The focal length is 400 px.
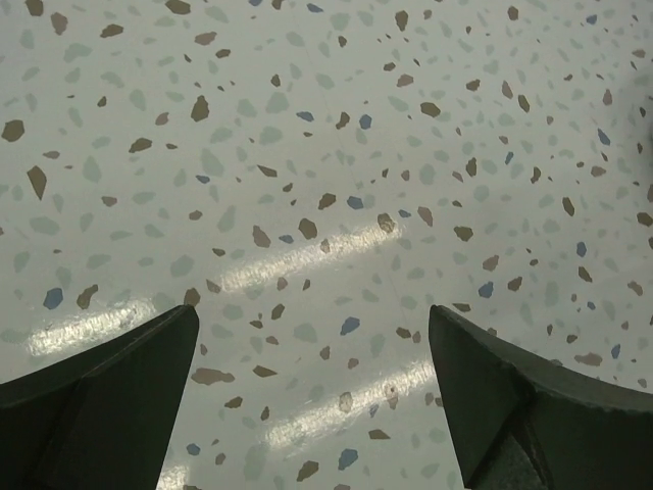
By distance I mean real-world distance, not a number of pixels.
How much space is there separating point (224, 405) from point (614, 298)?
385 mm

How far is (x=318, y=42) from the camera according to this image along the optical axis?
380 millimetres

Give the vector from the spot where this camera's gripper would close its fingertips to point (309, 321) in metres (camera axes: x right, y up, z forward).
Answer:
(-0.011, -0.035, 0.176)

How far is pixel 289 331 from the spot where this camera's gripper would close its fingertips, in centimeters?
17.8

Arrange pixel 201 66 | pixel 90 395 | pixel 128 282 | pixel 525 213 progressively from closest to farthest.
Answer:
pixel 90 395
pixel 128 282
pixel 201 66
pixel 525 213

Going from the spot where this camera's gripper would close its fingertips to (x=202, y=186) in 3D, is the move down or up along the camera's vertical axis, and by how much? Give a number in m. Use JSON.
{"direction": "up", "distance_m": 0.075}

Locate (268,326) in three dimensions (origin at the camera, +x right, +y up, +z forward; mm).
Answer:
(-51, -62, 316)

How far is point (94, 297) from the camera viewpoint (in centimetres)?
29.2

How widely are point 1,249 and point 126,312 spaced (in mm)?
98

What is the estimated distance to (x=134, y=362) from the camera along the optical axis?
0.328 feet

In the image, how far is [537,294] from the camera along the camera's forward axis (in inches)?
14.87

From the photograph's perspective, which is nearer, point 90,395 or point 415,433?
point 90,395

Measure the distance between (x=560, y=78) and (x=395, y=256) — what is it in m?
0.295

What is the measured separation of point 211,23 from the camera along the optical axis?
358 mm

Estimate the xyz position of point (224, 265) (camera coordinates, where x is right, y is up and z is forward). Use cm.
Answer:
(-8.7, -1.4, 31.8)

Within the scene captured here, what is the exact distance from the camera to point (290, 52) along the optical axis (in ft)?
1.216

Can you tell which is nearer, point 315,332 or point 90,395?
point 90,395

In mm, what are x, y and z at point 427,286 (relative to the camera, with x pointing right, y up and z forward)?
(83, -34, 354)

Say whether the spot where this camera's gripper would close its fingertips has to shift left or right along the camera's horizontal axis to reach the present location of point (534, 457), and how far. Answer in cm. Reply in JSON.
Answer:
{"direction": "right", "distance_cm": 4.6}

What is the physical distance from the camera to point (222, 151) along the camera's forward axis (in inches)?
13.27

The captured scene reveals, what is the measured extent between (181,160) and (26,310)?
0.515 ft

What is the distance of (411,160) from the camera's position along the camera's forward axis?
1.234ft

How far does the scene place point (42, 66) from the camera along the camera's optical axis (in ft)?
1.041

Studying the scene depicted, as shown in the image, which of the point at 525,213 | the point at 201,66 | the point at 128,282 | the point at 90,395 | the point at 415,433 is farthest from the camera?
the point at 525,213

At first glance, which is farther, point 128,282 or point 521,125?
point 521,125

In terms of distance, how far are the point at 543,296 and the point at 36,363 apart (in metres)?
0.424

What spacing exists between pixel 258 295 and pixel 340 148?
0.151 m
